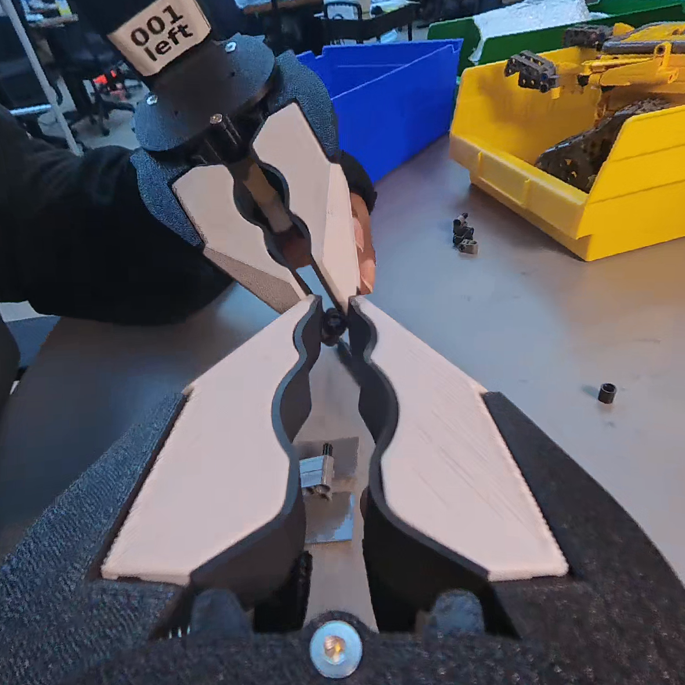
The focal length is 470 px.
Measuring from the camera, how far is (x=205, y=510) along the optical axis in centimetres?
7.1

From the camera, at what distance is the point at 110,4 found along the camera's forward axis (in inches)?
7.13

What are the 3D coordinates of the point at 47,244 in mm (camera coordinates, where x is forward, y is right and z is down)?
(352, -221, -73)

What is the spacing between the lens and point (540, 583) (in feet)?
0.204

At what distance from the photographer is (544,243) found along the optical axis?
37.4 centimetres

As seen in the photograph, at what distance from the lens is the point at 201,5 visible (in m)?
0.205

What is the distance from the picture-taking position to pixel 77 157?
355mm

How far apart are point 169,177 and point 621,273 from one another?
29.9 cm

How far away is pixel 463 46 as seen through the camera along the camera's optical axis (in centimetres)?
73.1

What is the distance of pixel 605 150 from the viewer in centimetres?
38.8

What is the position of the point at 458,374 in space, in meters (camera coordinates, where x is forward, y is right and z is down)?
(0.101, 0.025, 0.007)

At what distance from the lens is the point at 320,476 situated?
0.692 feet

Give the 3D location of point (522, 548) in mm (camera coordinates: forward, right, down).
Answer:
(66, 26, 29)
